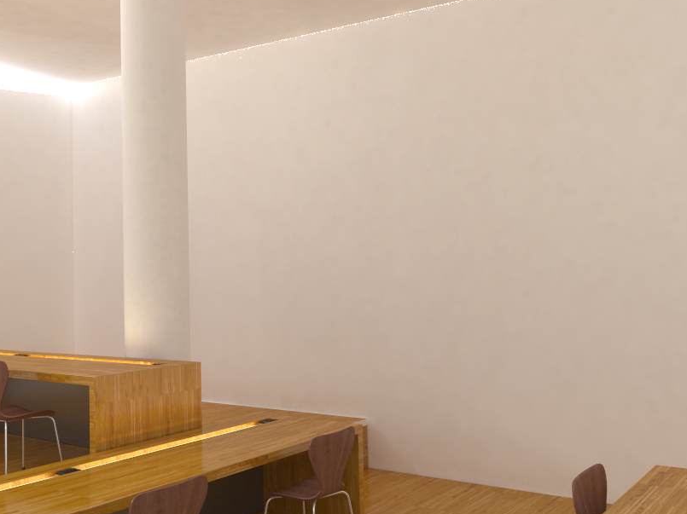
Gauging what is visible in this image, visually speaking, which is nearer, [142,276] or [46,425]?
[142,276]

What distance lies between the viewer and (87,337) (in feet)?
25.7

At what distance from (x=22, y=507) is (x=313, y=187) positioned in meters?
3.80

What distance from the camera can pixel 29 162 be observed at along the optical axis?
758 centimetres

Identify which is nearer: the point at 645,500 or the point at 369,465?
the point at 645,500

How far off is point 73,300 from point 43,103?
209 cm

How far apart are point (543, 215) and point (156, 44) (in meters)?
2.79

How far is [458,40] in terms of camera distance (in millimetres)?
5483

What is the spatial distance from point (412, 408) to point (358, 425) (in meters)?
1.34

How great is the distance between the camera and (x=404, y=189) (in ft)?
18.8

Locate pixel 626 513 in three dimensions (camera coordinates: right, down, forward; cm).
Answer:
(99, 90, 270)

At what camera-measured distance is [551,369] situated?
508cm

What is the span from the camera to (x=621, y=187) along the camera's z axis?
15.9 feet

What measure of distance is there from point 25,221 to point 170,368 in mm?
4094

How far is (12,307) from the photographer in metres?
7.37

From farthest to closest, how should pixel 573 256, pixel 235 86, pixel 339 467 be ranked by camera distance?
pixel 235 86, pixel 573 256, pixel 339 467

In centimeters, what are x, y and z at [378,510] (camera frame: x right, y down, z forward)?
(22, 159, 478)

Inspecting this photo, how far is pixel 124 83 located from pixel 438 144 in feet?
7.41

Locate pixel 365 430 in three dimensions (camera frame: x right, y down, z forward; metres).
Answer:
(0.17, 1.34, 5.85)

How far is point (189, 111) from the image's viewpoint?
7024mm

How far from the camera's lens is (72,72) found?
24.4 ft

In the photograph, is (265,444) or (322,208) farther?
(322,208)

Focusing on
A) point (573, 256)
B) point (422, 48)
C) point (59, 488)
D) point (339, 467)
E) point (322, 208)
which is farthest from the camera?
point (322, 208)
